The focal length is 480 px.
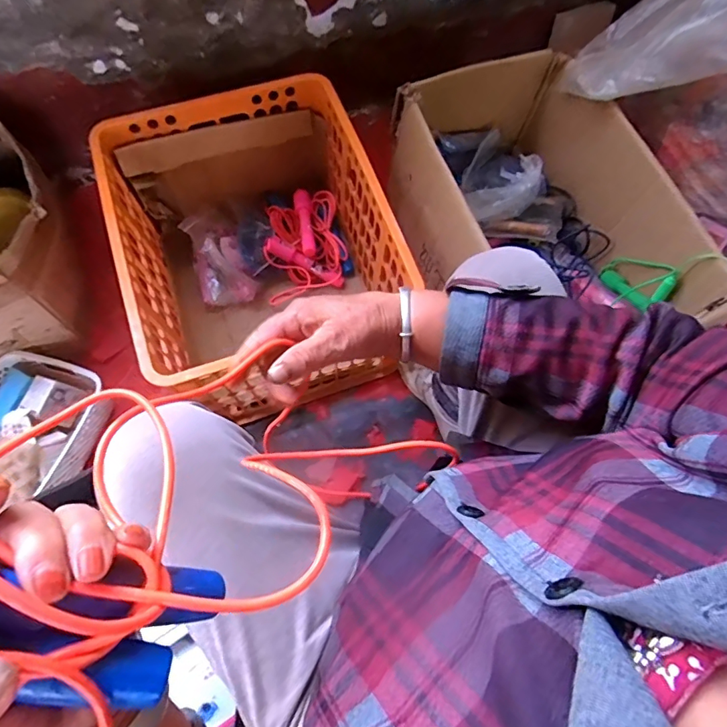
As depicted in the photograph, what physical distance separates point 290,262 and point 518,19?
0.879m

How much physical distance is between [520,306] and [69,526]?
1.026 ft

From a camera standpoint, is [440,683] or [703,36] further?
[703,36]

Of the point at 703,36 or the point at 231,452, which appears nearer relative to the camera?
the point at 231,452

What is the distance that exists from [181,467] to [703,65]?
875 millimetres

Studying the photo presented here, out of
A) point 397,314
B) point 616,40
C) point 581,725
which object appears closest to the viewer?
point 581,725

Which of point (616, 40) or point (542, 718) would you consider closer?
point (542, 718)

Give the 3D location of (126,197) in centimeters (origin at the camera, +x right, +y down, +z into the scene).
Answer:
(-39.6, -27.7, 79.7)

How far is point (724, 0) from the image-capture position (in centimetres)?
68.6

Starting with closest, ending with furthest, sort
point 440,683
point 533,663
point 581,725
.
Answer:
point 581,725 < point 533,663 < point 440,683

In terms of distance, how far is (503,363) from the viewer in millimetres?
363

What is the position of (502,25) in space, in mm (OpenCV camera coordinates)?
(345, -841, 1183)

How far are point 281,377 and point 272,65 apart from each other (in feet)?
3.000

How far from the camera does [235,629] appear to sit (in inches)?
14.95

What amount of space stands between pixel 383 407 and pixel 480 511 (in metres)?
0.602

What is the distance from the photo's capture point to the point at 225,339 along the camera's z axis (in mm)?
941

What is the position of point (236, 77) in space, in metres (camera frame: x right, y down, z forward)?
(-0.264, -0.595, 0.989)

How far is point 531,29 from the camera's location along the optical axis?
4.025 ft

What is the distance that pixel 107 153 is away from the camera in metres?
0.762

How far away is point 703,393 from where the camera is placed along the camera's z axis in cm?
29.1

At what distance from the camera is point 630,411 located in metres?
0.336

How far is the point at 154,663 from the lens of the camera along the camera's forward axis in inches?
8.14

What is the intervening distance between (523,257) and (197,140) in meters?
0.647
